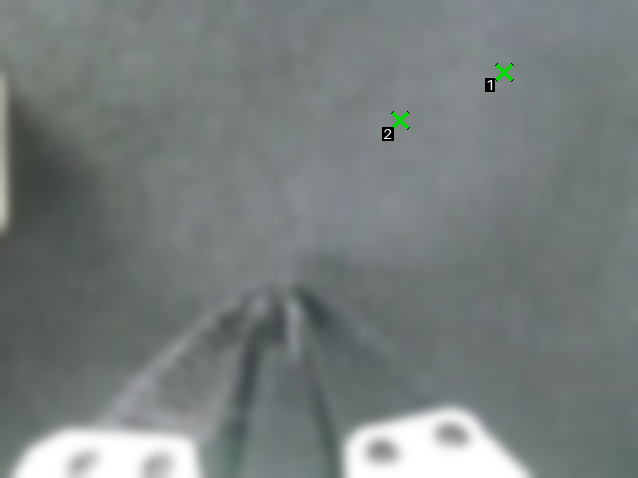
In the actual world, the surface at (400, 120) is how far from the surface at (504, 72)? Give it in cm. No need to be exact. My estimate is 4 cm.
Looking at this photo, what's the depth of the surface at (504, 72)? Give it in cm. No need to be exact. 15 cm, roughly.
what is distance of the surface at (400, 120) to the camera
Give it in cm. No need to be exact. That's 14 cm.
